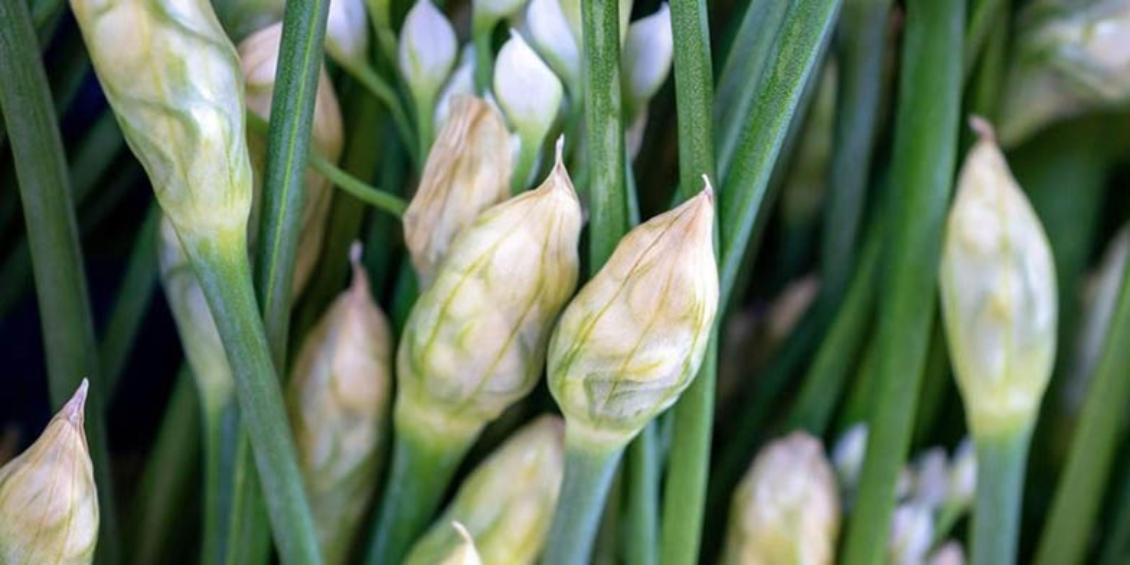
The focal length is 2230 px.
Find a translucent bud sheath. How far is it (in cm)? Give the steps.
Position in the image: (998, 294)
Opposite edges: (986, 124), (1006, 433)
Size in the image = √((1006 − 986)² + (433 − 124)²) = 310 px
Real size ≈ 2.3 cm
Depth = focal length × real size ÷ size in the image = 2230 × 2.3 ÷ 310 = 16.5 cm
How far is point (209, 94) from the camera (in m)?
0.141
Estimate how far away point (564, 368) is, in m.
0.147
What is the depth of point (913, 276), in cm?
16.6
